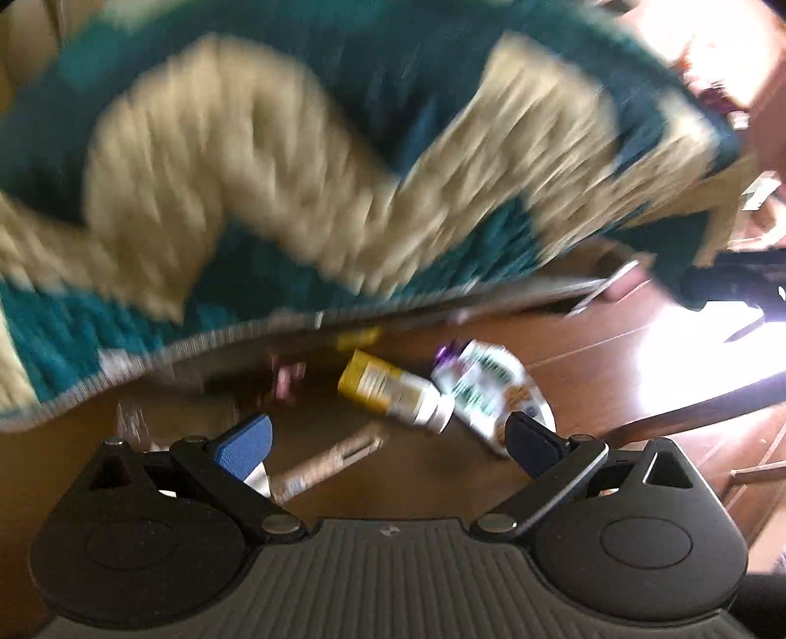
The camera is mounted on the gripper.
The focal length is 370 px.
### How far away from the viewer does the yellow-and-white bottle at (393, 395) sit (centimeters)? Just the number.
41.0

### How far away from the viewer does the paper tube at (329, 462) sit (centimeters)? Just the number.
40.9

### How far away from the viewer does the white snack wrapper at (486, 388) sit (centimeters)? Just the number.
43.5

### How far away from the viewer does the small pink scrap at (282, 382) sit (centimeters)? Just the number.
42.1

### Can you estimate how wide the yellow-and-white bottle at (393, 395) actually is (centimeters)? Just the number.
5.7

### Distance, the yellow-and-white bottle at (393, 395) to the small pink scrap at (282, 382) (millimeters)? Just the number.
132

